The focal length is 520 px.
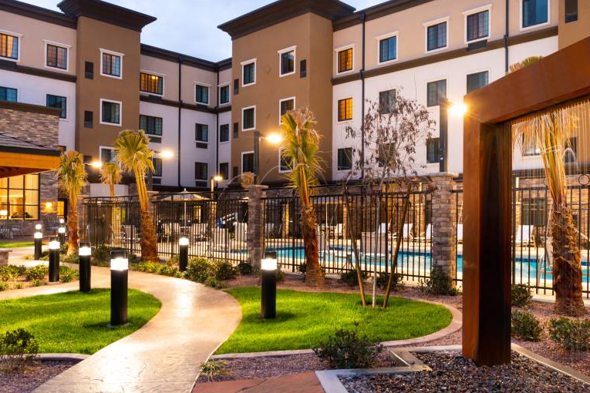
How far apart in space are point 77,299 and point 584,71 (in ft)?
31.2

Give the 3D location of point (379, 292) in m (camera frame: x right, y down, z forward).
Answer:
(1.77, 2.02, 10.73)

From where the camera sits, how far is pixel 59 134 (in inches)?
1297

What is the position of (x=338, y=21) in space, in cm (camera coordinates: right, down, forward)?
(256, -1013, 3033)

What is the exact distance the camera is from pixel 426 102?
26636 mm

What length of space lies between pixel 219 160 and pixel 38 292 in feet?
96.2

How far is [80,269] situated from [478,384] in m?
9.21

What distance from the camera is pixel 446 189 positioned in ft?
35.4

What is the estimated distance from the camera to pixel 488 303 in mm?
5154

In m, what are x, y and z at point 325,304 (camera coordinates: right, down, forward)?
(0.56, 1.98, 9.32)

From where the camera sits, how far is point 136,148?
55.1 ft

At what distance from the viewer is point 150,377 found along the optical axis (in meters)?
5.11

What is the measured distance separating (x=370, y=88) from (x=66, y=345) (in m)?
24.5

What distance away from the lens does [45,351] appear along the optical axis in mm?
6154

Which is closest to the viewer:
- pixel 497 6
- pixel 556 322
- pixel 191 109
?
pixel 556 322

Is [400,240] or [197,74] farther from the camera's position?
[197,74]

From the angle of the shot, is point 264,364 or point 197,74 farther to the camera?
point 197,74

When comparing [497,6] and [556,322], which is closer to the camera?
[556,322]

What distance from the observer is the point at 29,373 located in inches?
215

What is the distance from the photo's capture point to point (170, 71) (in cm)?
3926

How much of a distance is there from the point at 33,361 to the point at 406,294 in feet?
23.4

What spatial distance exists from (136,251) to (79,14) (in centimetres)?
2129

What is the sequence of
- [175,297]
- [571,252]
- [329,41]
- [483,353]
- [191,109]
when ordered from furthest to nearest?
[191,109]
[329,41]
[175,297]
[571,252]
[483,353]
